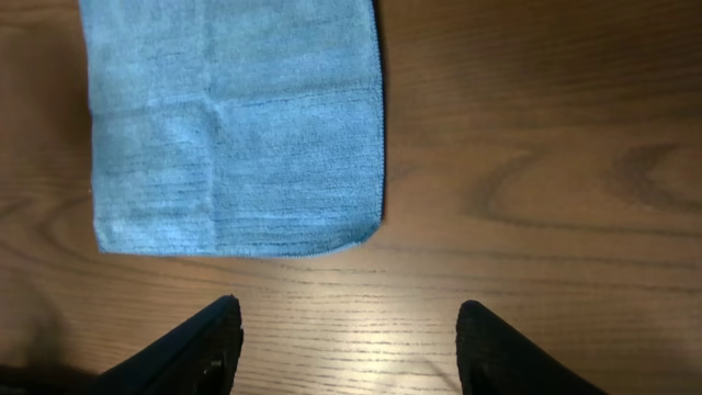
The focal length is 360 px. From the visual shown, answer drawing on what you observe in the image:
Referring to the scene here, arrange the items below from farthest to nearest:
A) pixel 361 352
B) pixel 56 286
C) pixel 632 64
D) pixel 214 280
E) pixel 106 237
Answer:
1. pixel 56 286
2. pixel 106 237
3. pixel 214 280
4. pixel 361 352
5. pixel 632 64

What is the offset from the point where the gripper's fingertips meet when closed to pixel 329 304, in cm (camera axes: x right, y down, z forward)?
(-1.4, 5.3, 19.2)

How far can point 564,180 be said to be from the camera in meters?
0.235

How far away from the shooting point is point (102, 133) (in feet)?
1.126

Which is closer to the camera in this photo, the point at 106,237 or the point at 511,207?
the point at 511,207

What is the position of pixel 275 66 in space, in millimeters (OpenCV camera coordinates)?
(-58, -105, 287)

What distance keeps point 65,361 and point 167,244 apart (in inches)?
7.72

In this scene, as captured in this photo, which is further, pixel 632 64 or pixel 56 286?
pixel 56 286

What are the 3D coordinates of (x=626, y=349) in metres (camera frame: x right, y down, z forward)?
(0.181, 0.100, 0.228)

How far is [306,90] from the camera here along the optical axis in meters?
0.280

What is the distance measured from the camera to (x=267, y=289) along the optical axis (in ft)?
0.992

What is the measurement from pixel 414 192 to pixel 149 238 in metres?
0.246

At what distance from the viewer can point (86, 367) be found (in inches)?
14.45

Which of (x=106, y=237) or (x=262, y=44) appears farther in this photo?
(x=106, y=237)

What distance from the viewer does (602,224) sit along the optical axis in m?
0.229

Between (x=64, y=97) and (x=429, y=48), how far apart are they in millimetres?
363

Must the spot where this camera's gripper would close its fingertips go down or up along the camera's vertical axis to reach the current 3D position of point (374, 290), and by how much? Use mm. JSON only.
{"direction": "down", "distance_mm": 38}

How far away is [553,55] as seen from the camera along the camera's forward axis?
23.3 centimetres

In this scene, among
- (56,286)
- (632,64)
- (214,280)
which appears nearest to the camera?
(632,64)

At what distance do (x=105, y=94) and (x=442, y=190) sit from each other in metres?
0.326

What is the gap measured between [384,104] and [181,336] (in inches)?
8.92

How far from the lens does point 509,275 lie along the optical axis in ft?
0.811

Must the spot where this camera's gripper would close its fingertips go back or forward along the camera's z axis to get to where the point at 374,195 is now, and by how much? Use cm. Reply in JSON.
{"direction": "forward", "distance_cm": 17.2}

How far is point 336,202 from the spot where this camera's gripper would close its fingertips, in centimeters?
18.4

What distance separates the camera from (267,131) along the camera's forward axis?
11.48 inches

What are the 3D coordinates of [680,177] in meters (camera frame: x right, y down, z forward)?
(0.205, -0.011, 0.217)

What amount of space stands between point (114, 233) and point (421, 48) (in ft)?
1.067
